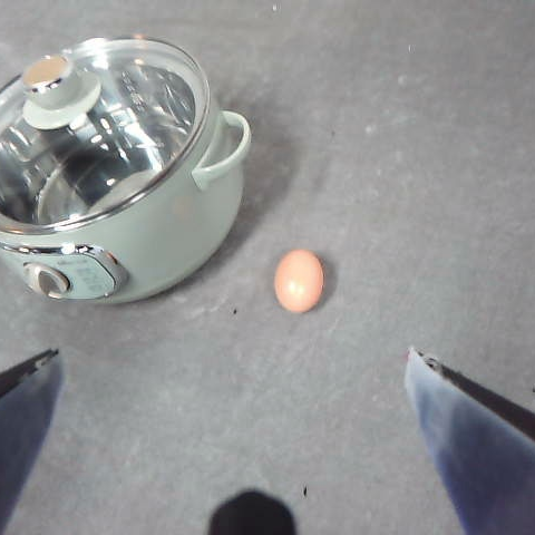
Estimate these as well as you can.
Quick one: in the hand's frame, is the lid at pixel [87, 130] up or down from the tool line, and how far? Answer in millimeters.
Up by 15 mm.
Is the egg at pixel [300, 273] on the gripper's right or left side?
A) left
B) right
B
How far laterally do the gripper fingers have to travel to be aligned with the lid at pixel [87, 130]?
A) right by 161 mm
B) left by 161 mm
B
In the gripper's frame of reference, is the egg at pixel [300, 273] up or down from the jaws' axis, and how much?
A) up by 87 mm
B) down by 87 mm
B
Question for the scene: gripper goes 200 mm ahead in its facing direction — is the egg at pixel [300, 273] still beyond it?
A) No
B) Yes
B
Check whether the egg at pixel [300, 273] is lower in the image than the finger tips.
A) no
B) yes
A
